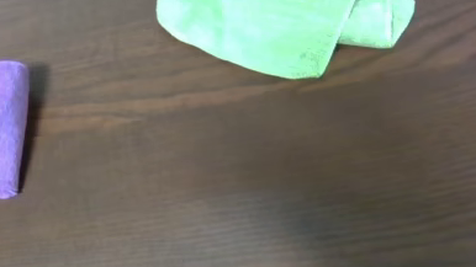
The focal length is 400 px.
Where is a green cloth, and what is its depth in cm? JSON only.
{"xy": [265, 14], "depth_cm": 36.2}
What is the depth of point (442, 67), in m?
0.333
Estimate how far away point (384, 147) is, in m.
0.315
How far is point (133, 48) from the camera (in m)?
0.409
